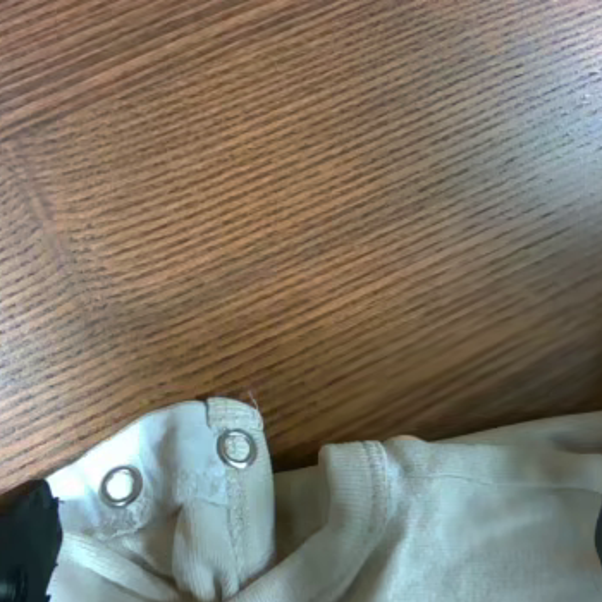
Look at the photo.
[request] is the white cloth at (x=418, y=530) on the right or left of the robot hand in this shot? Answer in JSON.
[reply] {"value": "right"}
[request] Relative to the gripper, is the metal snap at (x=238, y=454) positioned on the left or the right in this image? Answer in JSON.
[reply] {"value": "left"}
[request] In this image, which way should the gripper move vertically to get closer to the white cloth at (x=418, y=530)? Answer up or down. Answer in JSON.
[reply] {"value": "down"}
